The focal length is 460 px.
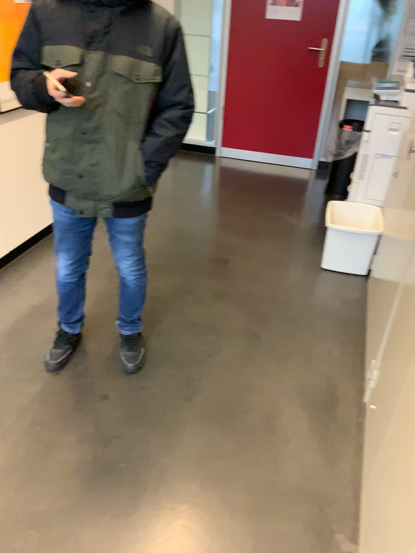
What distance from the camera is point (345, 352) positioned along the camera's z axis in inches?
87.0

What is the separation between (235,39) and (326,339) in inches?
123

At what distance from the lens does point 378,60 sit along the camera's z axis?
13.3ft

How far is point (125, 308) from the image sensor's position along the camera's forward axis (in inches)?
80.7

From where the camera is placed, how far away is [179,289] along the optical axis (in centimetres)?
262

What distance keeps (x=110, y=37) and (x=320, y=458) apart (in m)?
1.60

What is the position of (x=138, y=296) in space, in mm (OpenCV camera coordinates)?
(-300, 112, 2016)

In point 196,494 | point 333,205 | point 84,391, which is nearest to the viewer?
point 196,494

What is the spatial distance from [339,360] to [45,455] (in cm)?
133

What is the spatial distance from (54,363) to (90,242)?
38.2 inches

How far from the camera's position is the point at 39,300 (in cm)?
245

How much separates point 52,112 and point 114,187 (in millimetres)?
341

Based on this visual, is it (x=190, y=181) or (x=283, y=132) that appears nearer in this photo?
(x=190, y=181)

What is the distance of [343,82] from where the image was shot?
413 centimetres

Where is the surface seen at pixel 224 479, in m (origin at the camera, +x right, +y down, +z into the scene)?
(0.06, 0.73, 1.59)

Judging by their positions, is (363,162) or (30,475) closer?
(30,475)

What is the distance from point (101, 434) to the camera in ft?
5.69

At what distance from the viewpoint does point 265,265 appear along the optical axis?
289 cm

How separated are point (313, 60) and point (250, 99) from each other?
2.16 feet

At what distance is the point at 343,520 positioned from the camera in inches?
58.7

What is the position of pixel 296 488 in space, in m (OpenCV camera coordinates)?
(0.31, 0.75, 1.58)

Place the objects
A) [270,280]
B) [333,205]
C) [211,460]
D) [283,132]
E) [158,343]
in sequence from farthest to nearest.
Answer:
[283,132] → [333,205] → [270,280] → [158,343] → [211,460]

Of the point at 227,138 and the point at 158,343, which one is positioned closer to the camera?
the point at 158,343
